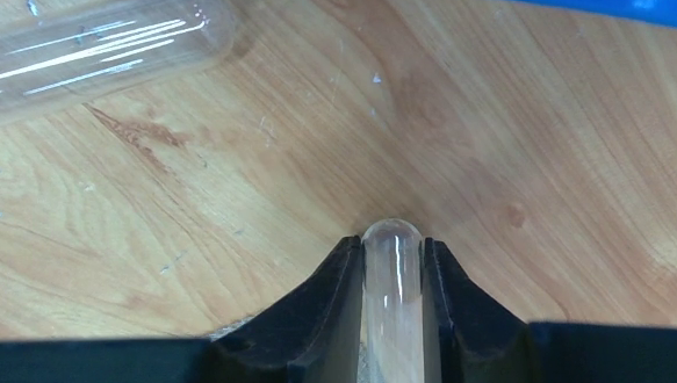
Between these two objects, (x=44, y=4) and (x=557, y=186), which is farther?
(x=557, y=186)

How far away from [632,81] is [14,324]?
0.644ft

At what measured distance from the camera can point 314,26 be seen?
0.419 ft

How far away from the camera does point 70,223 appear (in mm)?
144

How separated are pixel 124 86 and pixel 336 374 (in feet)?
0.297

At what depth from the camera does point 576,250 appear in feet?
0.537

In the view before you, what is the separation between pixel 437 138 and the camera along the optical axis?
143mm

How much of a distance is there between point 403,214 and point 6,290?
0.379 feet

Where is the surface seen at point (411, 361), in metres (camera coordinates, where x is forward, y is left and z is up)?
(0.174, -0.026, -0.060)

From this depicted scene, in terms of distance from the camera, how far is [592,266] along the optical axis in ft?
0.548

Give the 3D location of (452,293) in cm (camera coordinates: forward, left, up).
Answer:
(9.7, -2.3, -2.0)

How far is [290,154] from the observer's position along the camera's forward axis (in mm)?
141

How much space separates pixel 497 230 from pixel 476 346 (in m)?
0.094

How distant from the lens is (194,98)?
0.133 meters

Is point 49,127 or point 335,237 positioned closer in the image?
point 49,127

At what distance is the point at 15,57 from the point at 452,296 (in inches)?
4.53

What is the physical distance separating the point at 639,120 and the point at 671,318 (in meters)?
0.088

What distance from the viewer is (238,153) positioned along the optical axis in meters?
0.140

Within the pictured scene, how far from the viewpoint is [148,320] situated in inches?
6.24

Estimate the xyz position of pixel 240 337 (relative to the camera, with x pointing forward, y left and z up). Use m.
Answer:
(0.079, 0.015, -0.023)
